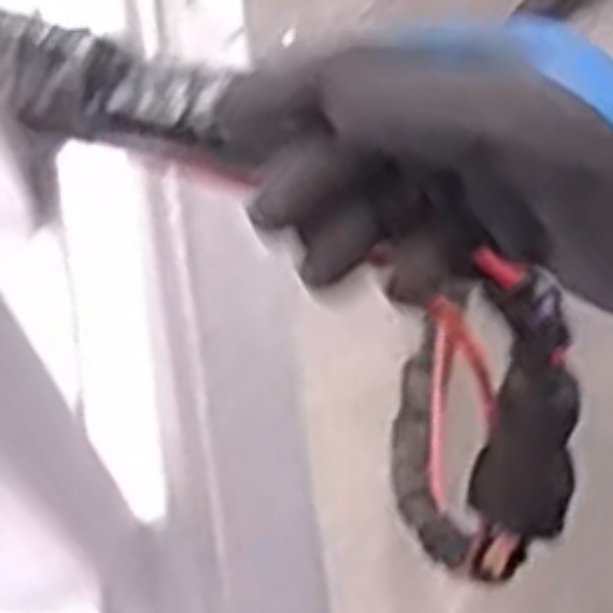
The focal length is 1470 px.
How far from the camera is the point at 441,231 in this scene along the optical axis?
1.497 ft

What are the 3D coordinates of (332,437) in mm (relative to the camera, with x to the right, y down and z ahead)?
(24, 120, 1383)

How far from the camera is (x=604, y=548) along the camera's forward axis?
1387 mm

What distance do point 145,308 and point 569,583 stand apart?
33.41 inches

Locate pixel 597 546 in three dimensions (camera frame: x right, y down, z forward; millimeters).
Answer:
(269, 220, 1389)

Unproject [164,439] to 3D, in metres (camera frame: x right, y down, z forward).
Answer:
(-0.061, 0.056, 0.633)

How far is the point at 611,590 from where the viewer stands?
1.38 metres

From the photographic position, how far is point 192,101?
498 millimetres

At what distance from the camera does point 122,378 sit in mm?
622

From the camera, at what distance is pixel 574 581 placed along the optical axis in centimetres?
138.3

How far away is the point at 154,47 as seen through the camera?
3.293ft

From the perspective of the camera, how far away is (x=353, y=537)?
138.2cm

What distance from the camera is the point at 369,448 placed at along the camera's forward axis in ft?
4.54
